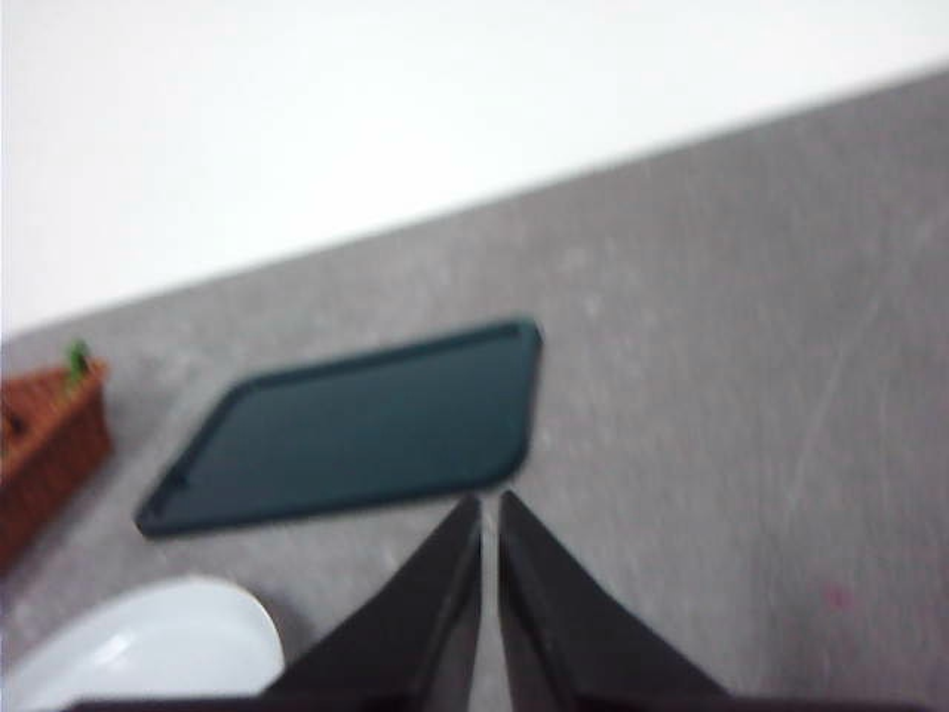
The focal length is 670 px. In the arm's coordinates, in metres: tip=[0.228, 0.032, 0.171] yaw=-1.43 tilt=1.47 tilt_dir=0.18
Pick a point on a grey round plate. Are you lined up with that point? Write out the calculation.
Grey round plate: pixel (141, 645)
Going straight down, the gripper lands: below the image
Offset right in the image ~ -0.242 m
Offset up in the image ~ 0.140 m
Image right, in the arm's axes = (cos(yaw), sin(yaw)) = (cos(-1.43), sin(-1.43)) = (0.140, -0.990)
Image up, in the arm's axes = (-sin(yaw), cos(yaw)) = (0.990, 0.140)
Move = offset right * image right + offset up * image up = -0.242 * (0.140, -0.990) + 0.140 * (0.990, 0.140) = (0.105, 0.259) m
Goal = tip + move = (0.228, 0.032) + (0.105, 0.259) = (0.333, 0.291) m
Distance to move = sqrt(0.105**2 + 0.259**2) = 0.279 m
Lined up (within 0.02 m)? 0.279 >= 0.02, so no
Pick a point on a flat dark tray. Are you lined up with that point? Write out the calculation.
Flat dark tray: pixel (355, 423)
Going straight down, the gripper lands: below the image
Offset right in the image ~ -0.146 m
Offset up in the image ~ 0.284 m
Image right, in the arm's axes = (cos(yaw), sin(yaw)) = (cos(-1.43), sin(-1.43)) = (0.140, -0.990)
Image up, in the arm's axes = (-sin(yaw), cos(yaw)) = (0.990, 0.140)
Move = offset right * image right + offset up * image up = -0.146 * (0.140, -0.990) + 0.284 * (0.990, 0.140) = (0.261, 0.184) m
Goal = tip + move = (0.228, 0.032) + (0.261, 0.184) = (0.489, 0.216) m
Distance to move = sqrt(0.261**2 + 0.184**2) = 0.319 m
Lined up (within 0.02 m)? 0.319 >= 0.02, so no
